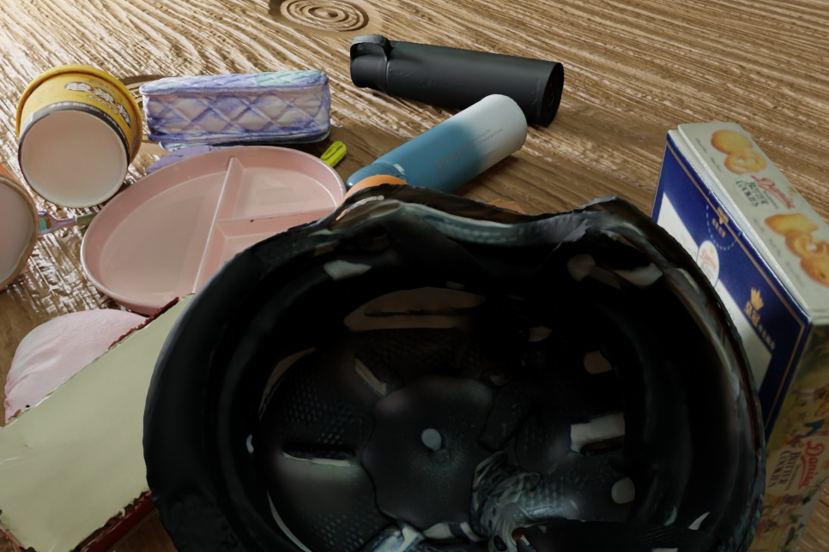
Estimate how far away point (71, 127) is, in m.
0.685
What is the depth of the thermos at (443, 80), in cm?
89.1
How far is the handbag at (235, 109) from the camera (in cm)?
83.6
